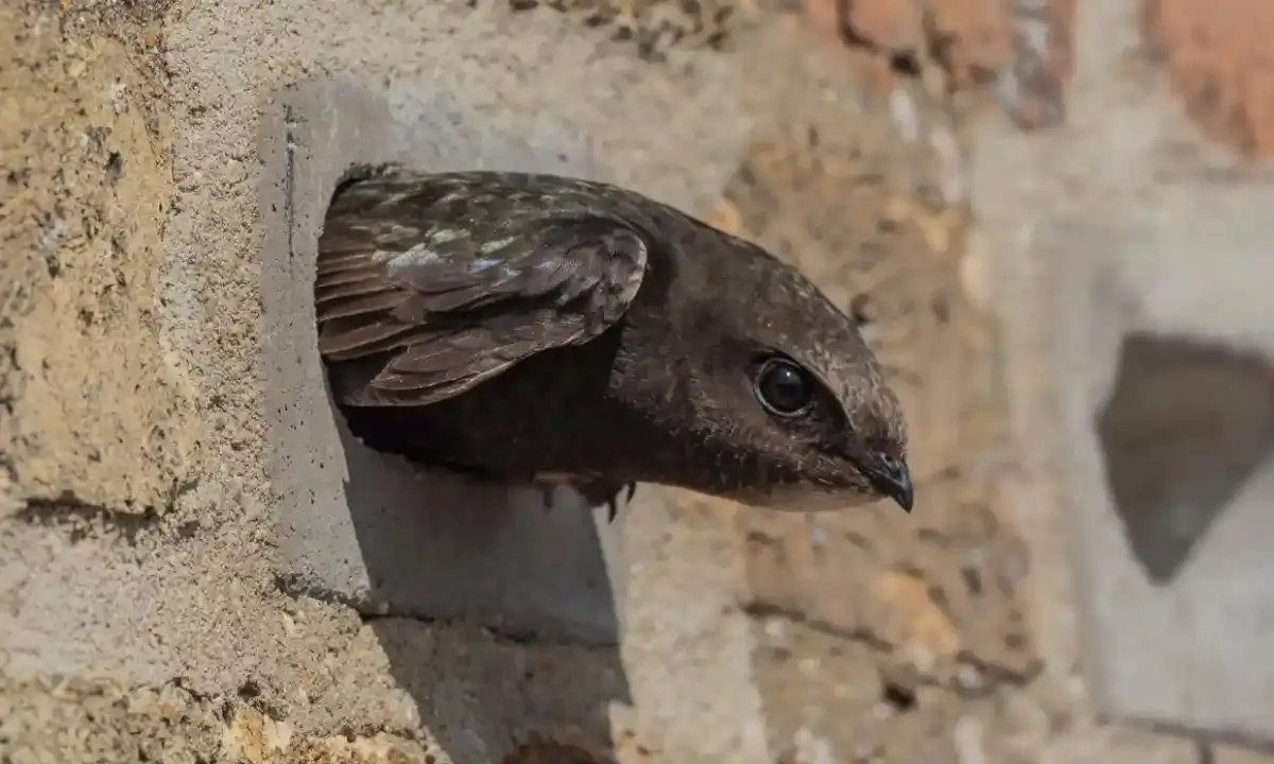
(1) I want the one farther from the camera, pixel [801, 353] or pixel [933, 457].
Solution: pixel [933, 457]
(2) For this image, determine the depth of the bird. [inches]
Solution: 12.9
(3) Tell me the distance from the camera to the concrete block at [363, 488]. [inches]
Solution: 12.7
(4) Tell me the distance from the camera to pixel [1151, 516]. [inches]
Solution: 17.9
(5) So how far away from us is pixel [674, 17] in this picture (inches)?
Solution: 15.5
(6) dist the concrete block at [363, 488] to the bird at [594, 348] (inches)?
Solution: 1.4
